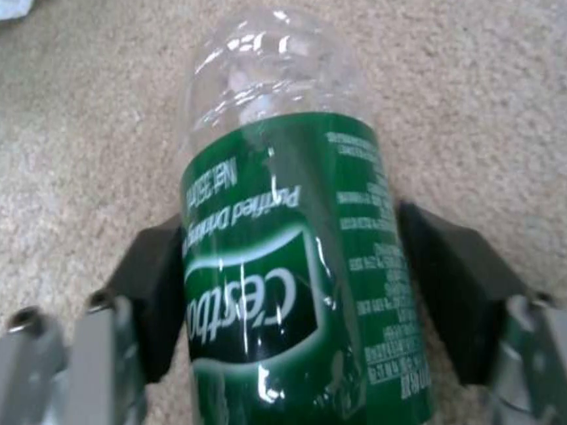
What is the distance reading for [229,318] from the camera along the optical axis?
8.8 centimetres

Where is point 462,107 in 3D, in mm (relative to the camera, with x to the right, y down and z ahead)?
(81, -36, 147)

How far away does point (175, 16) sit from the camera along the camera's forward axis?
0.175m

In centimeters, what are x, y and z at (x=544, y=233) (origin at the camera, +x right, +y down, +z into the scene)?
(10.3, 0.6, 12.8)

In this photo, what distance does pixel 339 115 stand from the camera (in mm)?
105

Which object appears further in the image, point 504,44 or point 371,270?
point 504,44

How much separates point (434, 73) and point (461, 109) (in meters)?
0.018

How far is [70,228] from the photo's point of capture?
0.486ft

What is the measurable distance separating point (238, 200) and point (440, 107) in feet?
0.348

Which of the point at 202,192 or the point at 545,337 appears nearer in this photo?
the point at 545,337

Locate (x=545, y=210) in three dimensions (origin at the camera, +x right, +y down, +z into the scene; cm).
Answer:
(10.6, -0.1, 13.1)

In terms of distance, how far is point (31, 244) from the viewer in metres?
0.149

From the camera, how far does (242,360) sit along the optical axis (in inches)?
3.33

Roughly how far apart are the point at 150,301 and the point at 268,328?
0.117ft

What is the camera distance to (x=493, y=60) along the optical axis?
0.150 meters

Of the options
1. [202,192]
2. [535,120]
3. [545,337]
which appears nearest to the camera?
[545,337]

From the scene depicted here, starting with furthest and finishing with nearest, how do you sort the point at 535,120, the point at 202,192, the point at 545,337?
1. the point at 535,120
2. the point at 202,192
3. the point at 545,337

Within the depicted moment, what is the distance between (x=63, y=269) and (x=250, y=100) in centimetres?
11.0

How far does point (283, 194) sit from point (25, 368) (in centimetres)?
7.3

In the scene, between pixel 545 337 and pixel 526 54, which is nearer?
pixel 545 337

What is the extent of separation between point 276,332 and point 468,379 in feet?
0.201

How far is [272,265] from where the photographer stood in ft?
0.287

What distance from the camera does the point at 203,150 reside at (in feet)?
0.348
